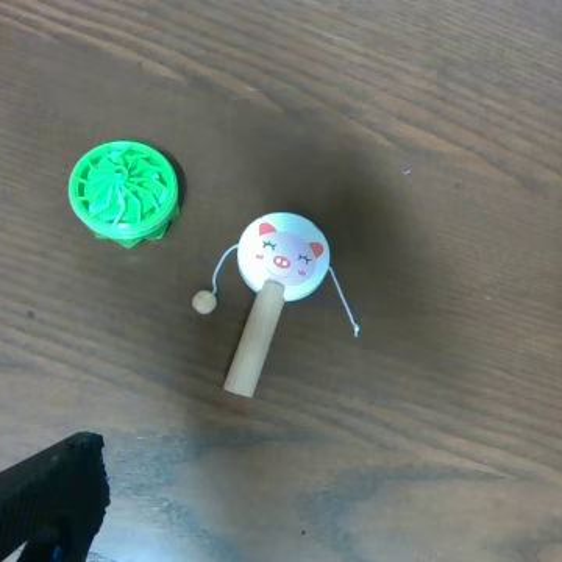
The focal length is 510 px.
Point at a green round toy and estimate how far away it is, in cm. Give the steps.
Position in the image: (124, 178)
Opposite edges: (87, 152), (164, 230)
Apparent size = √((164 - 87)² + (230 - 152)²) = 110 px
Actual size ≈ 5.4 cm
Depth = focal length · actual size / apparent size = 510 · 5.4 / 110 = 25.0 cm
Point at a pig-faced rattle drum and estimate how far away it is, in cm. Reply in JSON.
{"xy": [283, 250], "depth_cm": 27.5}
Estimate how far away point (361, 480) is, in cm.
25.9
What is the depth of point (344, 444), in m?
0.26
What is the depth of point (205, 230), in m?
0.28
